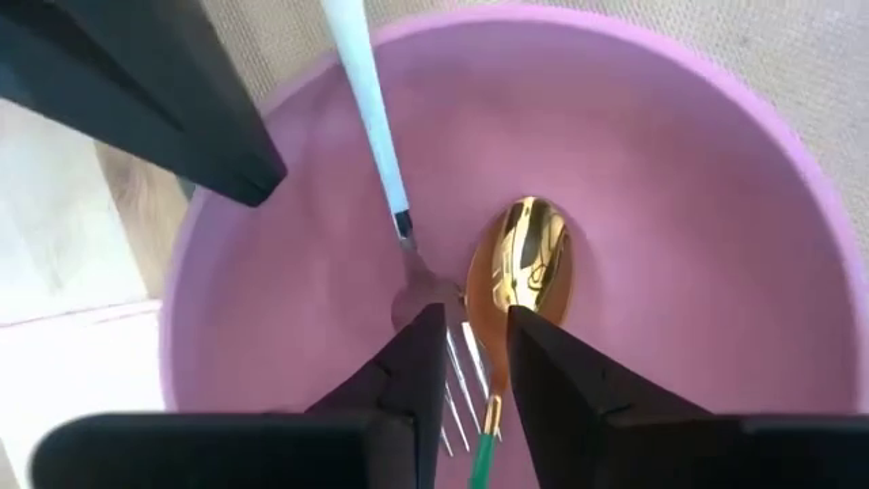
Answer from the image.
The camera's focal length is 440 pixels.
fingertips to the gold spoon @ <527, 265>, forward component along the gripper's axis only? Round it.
The gold spoon @ <527, 265>: 0.03 meters.
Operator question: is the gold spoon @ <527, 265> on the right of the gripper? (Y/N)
Y
